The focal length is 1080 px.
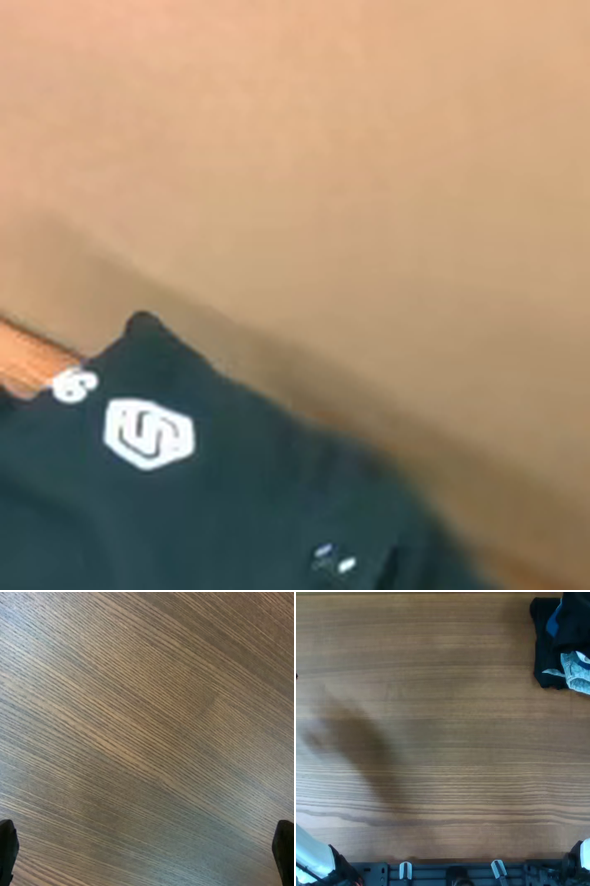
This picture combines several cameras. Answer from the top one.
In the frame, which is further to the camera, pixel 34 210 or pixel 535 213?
pixel 34 210

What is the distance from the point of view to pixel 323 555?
292mm

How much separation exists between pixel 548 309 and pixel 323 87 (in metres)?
0.111

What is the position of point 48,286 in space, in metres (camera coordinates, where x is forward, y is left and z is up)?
(0.468, 0.103, 0.003)

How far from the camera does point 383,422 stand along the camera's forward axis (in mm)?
466

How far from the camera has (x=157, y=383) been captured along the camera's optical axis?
315mm

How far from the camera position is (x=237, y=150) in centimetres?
35.7

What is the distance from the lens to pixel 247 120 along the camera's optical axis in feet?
1.128

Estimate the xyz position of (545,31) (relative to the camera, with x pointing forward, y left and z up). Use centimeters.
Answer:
(27.6, -6.5, 6.7)

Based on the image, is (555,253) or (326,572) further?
(555,253)

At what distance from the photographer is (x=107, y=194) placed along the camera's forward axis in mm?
401

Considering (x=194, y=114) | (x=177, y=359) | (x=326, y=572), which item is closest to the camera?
(x=326, y=572)

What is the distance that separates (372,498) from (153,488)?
0.063 metres

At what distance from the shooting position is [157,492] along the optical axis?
0.293 m

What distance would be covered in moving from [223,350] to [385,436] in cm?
8.1

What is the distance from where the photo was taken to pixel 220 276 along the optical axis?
420mm

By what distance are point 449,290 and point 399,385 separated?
0.073 meters

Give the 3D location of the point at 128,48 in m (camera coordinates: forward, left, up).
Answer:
(0.337, 0.049, 0.074)

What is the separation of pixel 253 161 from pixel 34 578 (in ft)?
0.488

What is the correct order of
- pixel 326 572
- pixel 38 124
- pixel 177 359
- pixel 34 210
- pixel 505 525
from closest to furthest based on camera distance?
pixel 326 572
pixel 177 359
pixel 38 124
pixel 34 210
pixel 505 525

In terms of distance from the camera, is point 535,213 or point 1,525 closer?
point 1,525

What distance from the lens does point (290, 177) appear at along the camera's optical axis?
0.358m

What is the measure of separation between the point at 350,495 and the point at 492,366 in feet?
0.387
